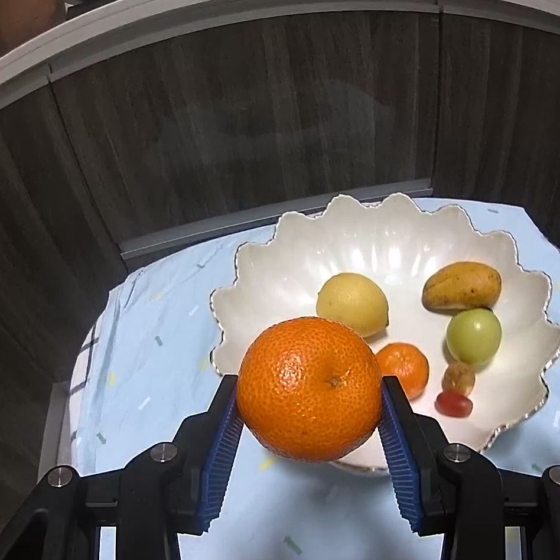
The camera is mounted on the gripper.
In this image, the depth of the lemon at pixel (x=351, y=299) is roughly 29.3 cm.
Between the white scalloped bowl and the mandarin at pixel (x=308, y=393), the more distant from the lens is the white scalloped bowl.
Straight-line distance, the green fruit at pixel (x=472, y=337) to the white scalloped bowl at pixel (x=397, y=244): 14.4 cm.
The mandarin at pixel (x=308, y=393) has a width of 4.2 cm.
